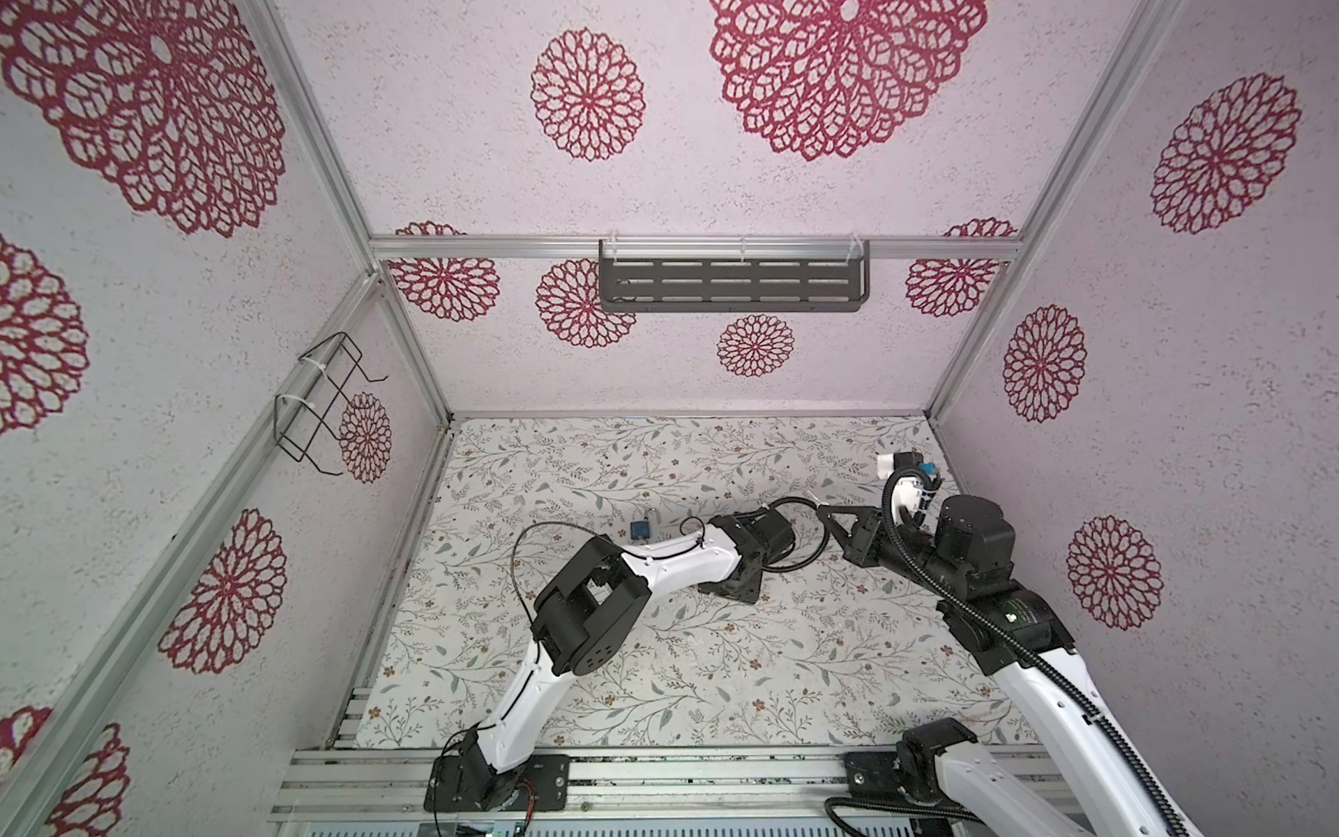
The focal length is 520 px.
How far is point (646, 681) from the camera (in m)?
0.85
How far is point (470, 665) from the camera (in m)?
0.86
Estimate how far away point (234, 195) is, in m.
0.67
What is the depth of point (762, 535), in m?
0.77
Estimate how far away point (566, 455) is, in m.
1.16
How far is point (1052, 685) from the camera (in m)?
0.46
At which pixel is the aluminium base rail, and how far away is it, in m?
(683, 786), 0.767 m
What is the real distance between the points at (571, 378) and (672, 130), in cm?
56.0
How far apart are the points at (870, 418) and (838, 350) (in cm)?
19.3
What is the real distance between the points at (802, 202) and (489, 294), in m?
0.61
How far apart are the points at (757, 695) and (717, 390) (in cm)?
68.2
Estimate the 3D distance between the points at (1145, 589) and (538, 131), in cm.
113.2
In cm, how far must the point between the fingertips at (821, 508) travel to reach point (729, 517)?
12.5
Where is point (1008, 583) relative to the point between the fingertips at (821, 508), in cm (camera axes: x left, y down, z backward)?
-14.7, 6.4, 16.5
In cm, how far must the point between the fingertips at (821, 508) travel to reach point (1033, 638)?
27.7
